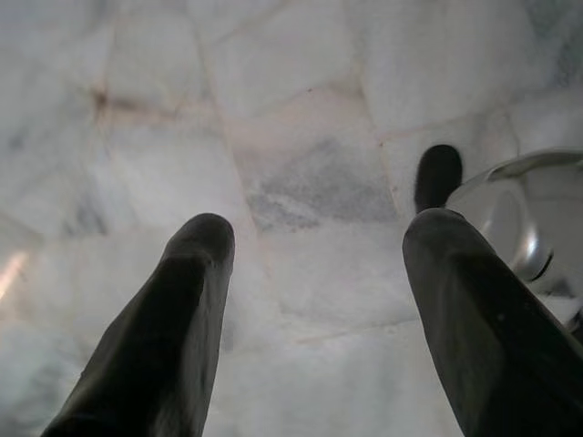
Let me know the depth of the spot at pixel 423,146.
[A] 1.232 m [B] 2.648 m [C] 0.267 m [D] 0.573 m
D
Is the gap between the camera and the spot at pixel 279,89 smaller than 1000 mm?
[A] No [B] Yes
B
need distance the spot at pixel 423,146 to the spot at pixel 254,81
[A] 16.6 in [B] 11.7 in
B
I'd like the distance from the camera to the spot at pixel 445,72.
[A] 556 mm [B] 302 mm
A
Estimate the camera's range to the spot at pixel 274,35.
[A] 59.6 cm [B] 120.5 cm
A
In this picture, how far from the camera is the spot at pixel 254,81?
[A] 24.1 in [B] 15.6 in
A
